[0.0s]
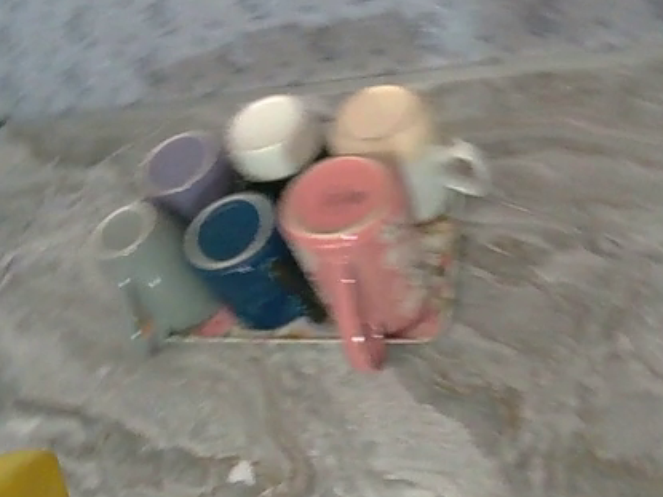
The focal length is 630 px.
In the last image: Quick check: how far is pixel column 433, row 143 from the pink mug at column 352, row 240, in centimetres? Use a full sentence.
The 3D distance between pixel column 433, row 143 and the pink mug at column 352, row 240 comes to 13.9 cm.

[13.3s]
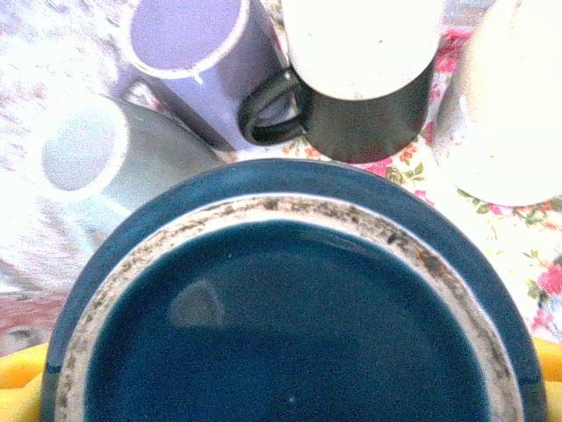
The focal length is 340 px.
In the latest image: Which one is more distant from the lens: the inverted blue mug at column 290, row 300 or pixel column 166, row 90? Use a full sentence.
Of the two, the inverted blue mug at column 290, row 300 and pixel column 166, row 90, the farther is pixel column 166, row 90.

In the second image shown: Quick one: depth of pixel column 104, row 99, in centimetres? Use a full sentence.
The range from the camera to pixel column 104, row 99 is 15.8 cm.

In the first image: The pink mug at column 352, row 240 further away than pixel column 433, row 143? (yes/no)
no

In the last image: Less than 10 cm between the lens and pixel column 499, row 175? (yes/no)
no

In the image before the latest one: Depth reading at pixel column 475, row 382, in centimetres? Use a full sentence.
Relative to the camera, pixel column 475, row 382 sits at a depth of 44.2 cm.

